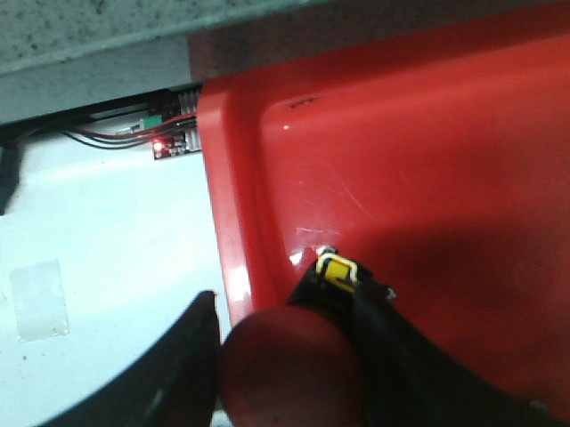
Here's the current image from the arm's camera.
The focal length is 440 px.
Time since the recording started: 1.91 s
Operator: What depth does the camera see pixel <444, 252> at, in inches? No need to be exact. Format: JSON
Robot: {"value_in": 8}
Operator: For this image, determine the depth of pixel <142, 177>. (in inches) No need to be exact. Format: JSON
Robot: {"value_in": 9}
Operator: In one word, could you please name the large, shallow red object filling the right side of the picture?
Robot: Tray
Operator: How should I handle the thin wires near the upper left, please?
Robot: Please move them gently and avoid pulling on them, so their connections don't come loose.
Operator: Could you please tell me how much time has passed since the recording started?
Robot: 1.91 s
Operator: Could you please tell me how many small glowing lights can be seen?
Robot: Just one
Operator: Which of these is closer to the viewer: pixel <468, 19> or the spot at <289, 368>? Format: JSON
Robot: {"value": "spot at <289, 368>"}
